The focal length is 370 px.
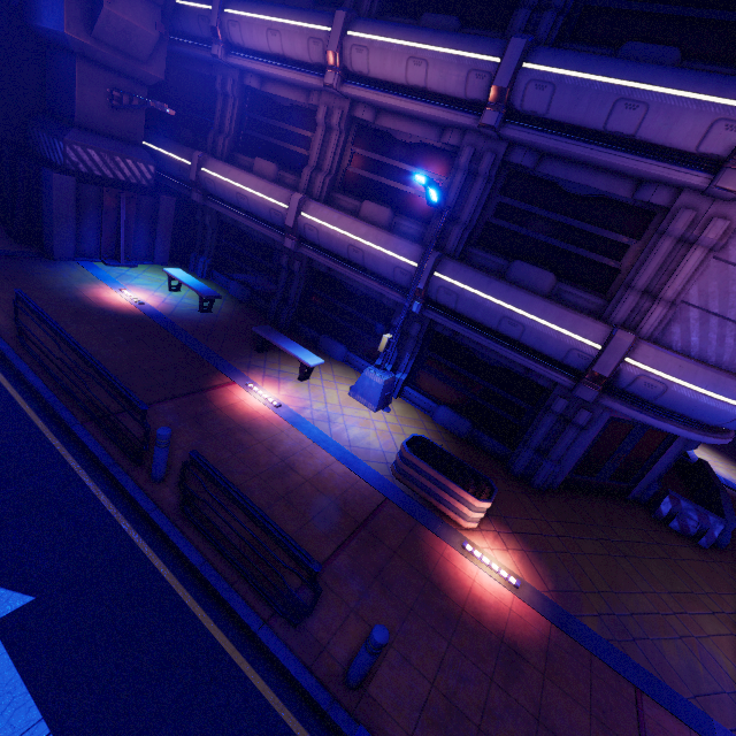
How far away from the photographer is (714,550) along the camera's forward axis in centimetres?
1057

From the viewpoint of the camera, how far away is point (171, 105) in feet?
50.6

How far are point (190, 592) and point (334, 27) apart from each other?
43.3ft

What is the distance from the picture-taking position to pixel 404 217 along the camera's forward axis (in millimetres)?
11133

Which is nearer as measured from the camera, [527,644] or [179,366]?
[527,644]

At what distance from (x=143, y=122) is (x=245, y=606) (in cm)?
1606

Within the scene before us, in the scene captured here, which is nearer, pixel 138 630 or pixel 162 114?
pixel 138 630

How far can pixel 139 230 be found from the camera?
14.3 meters

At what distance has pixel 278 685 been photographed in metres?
4.59

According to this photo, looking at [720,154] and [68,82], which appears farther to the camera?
[68,82]

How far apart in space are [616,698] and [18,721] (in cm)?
779

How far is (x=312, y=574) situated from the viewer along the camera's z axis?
15.1 ft

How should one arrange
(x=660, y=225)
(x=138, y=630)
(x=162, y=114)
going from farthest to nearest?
(x=162, y=114)
(x=660, y=225)
(x=138, y=630)

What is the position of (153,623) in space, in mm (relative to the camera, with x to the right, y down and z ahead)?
(-2746, 3276, 4711)

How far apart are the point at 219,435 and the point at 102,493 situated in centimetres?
224

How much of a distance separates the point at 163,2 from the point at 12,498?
15.2 m

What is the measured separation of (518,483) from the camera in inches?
399

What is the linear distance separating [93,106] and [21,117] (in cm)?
334

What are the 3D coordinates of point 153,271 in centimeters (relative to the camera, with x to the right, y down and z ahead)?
(-850, -380, 1458)

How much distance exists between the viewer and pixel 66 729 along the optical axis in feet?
12.1

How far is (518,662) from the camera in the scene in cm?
569

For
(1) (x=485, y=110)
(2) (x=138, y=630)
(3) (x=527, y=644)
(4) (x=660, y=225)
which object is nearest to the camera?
(2) (x=138, y=630)

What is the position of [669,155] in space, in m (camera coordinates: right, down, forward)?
(6.01, -4.23, 7.33)
